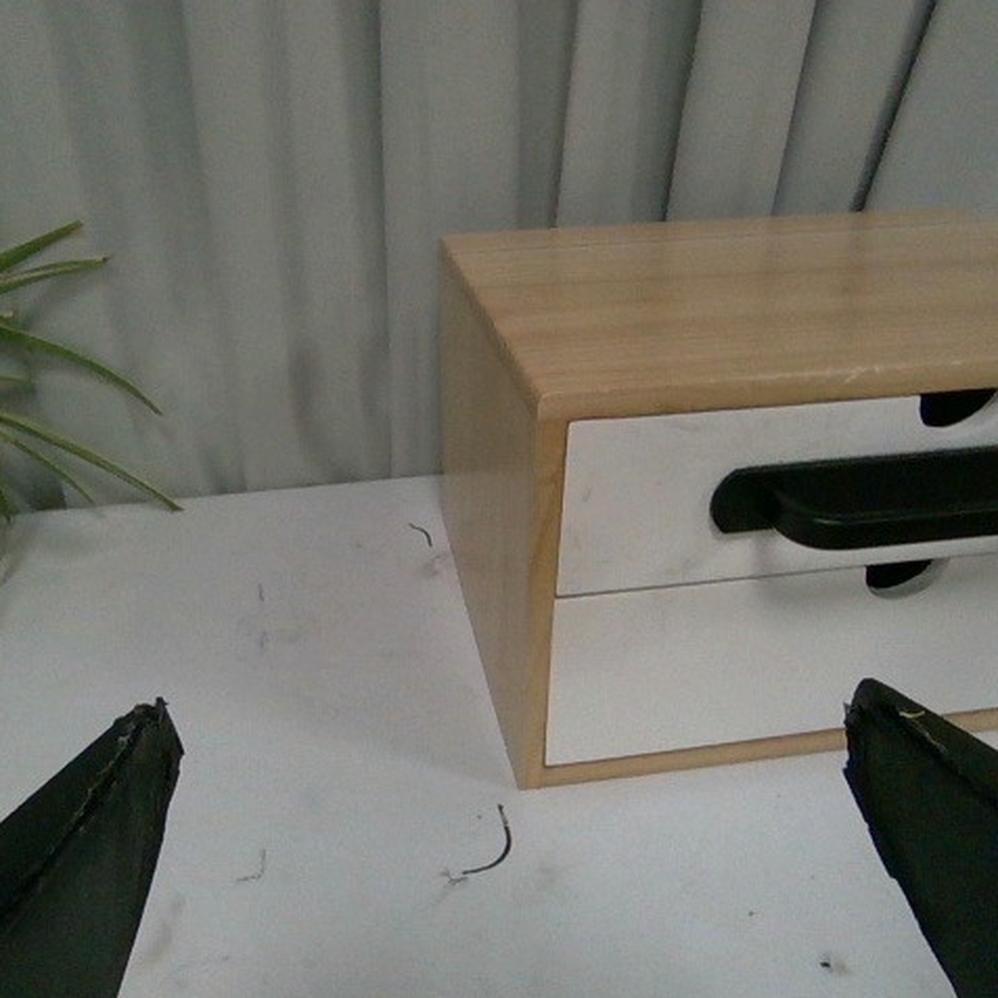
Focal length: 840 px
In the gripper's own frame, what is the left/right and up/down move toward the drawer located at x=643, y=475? right 7.7 cm / down 7.3 cm
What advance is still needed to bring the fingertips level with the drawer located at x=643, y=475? 19.6 cm
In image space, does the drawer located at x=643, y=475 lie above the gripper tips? yes
